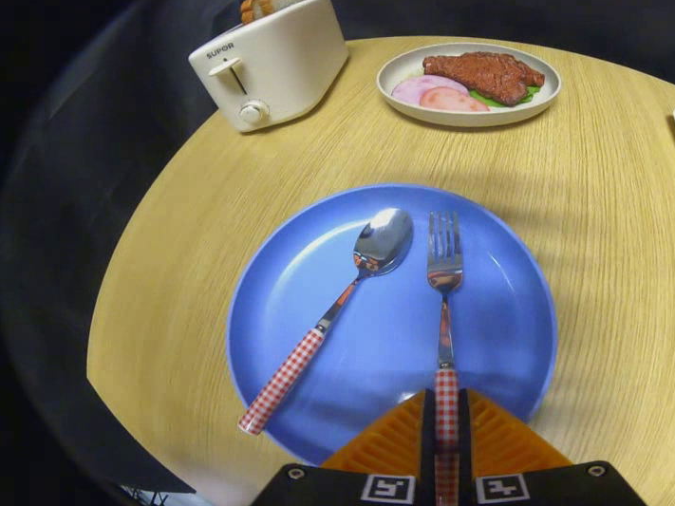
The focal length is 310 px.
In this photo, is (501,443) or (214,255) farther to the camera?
(214,255)

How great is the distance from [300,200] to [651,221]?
30.3 cm

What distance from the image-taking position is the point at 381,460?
8.1 cm

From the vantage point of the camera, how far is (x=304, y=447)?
159mm

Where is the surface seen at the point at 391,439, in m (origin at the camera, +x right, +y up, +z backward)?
(0.014, -0.078, -0.095)

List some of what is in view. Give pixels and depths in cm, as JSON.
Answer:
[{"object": "fork", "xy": [444, 284], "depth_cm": 18.2}, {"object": "blue plate", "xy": [496, 312], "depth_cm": 16.4}, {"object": "spoon", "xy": [334, 312], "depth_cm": 19.7}, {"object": "white toaster", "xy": [270, 66], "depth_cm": 26.4}]

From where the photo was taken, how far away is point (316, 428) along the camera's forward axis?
0.175m

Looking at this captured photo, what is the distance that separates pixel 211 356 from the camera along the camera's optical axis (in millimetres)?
244

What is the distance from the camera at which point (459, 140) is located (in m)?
0.252

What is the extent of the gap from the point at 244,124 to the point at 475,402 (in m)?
0.388

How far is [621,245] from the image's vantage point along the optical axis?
0.505 feet

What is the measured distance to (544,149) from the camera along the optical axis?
0.709 feet

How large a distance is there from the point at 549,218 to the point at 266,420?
0.248m

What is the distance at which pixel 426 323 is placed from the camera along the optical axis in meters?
0.183

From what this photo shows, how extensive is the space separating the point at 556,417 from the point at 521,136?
0.270 m

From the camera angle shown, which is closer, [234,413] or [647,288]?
[647,288]

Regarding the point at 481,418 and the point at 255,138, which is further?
the point at 255,138

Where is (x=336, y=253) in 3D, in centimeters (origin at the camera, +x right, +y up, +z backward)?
(-0.1, 0.0, -22.5)
